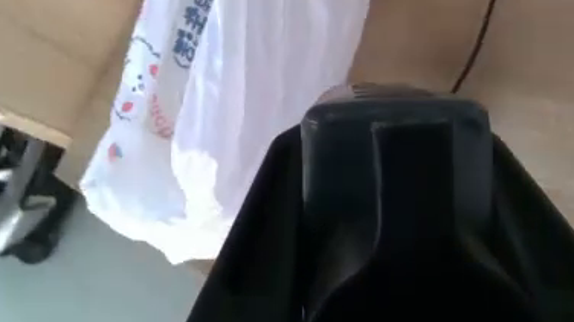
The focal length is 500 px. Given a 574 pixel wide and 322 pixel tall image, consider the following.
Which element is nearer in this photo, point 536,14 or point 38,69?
point 536,14

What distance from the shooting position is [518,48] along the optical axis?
417mm

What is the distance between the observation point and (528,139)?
15.00 inches

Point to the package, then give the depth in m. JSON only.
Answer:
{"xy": [258, 34], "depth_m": 0.391}

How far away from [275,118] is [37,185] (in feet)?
6.348

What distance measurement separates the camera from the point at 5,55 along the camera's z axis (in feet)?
2.459

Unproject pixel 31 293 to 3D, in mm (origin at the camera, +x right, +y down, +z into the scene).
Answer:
(-1037, 546, 2152)

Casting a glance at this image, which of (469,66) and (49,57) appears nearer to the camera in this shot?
(469,66)

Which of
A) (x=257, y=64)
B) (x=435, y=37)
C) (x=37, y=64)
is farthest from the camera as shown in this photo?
(x=37, y=64)

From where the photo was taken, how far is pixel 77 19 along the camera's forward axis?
790 millimetres

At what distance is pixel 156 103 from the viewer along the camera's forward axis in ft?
1.616

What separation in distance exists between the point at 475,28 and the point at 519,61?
6.0 cm

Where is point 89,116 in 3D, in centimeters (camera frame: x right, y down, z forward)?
(-30.1, -6.8, 80.8)

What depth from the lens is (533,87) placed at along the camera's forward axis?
1.294ft

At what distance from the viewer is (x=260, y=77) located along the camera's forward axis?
38.5 centimetres

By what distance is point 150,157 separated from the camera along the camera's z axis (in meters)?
0.495

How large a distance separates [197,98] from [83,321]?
179.0cm

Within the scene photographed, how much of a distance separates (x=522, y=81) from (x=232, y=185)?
253mm
